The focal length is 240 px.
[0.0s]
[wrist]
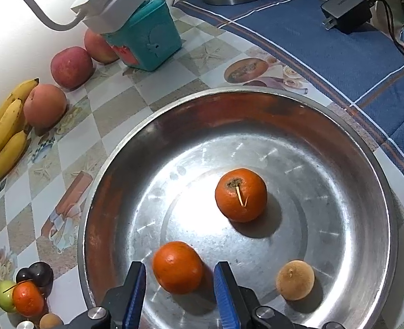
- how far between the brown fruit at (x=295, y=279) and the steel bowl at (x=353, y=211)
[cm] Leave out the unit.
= 6.8
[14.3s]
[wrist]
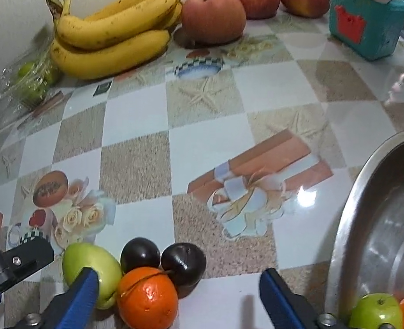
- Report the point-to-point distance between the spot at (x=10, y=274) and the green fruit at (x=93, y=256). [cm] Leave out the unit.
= 6.6
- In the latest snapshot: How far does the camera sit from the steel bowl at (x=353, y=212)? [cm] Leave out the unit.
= 10.9
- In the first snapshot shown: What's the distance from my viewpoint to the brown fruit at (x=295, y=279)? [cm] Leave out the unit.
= 12.5
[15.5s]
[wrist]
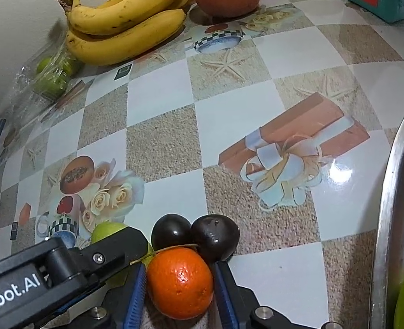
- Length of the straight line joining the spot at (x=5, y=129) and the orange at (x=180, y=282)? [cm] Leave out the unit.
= 52.7
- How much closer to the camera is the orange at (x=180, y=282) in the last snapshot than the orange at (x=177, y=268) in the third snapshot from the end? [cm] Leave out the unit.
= 3.7
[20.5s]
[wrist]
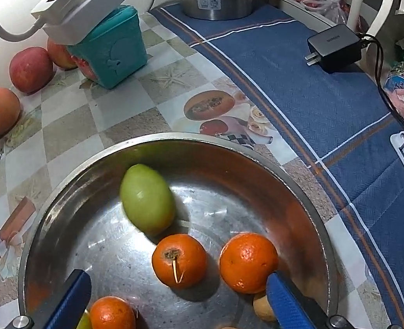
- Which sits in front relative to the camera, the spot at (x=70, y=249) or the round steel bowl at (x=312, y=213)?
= round steel bowl at (x=312, y=213)
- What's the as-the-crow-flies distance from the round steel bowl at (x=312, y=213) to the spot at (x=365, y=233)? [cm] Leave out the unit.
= 7.6
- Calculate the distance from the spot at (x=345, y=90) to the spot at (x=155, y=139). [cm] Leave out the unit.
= 24.0
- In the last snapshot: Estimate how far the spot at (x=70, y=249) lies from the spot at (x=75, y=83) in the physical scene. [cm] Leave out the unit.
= 23.0
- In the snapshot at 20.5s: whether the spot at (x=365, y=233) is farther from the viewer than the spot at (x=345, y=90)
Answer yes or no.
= No
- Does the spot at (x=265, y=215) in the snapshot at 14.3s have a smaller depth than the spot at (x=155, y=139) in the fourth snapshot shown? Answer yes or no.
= Yes
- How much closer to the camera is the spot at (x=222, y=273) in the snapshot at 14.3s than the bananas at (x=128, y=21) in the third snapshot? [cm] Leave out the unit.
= 9.1
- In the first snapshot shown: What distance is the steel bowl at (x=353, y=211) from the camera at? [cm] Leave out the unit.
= 14.6
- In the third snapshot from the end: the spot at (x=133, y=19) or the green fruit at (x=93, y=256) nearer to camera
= green fruit at (x=93, y=256)
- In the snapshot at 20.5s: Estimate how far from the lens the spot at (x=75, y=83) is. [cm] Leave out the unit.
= 28.7
